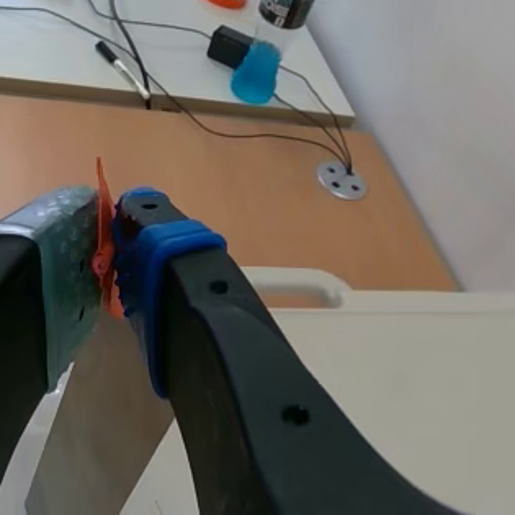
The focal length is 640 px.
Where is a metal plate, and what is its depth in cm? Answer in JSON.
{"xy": [345, 185], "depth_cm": 89.3}
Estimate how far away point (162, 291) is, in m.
0.104
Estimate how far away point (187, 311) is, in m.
0.090
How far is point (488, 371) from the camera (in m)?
0.432
